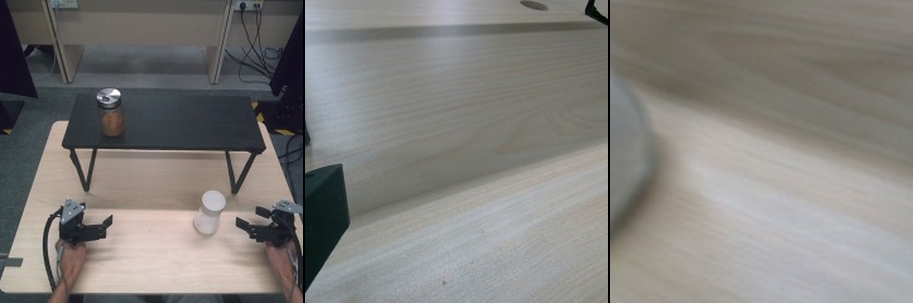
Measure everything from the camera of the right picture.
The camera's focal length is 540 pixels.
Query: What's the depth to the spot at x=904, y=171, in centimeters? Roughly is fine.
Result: 15 centimeters.
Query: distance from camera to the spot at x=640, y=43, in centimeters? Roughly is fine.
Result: 23 centimeters.
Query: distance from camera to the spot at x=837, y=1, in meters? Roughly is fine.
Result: 0.21 meters.
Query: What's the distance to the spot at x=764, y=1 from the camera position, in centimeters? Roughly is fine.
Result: 22 centimeters.
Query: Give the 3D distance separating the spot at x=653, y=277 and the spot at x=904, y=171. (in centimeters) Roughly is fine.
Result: 8 centimeters.
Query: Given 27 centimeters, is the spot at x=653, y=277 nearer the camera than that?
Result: Yes.
